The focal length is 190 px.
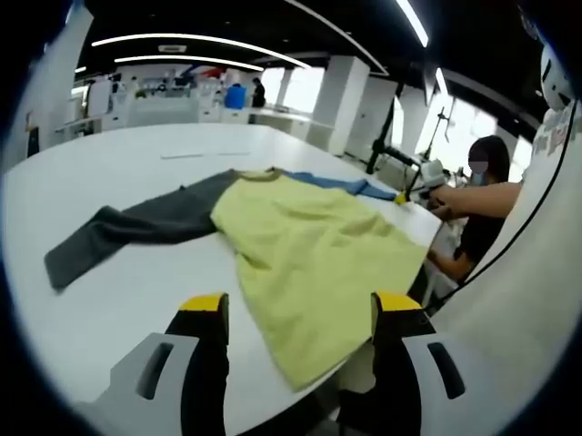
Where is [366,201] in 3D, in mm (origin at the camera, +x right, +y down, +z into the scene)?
(189, -39, 511)

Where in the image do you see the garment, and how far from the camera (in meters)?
(308,246), 0.282 meters

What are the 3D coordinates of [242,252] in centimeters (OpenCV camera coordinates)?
(-7.2, 4.8, 23.6)

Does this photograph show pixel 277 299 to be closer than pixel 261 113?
Yes

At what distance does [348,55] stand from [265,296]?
481.6 centimetres

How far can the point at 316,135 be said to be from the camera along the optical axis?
405.5 cm

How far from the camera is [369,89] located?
403.8 centimetres

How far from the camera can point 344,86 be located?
344.7cm

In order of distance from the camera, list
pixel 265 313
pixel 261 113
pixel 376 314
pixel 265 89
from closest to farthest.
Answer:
pixel 376 314, pixel 265 313, pixel 261 113, pixel 265 89

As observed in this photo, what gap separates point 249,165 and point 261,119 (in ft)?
10.542

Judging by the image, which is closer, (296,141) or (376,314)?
(376,314)

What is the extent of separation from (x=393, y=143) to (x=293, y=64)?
598.8cm

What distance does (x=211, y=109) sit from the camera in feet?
6.440

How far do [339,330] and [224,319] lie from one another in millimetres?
143

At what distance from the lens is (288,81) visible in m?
5.036

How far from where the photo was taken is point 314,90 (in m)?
4.556

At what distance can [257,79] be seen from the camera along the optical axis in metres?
4.036

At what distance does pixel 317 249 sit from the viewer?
0.283 metres
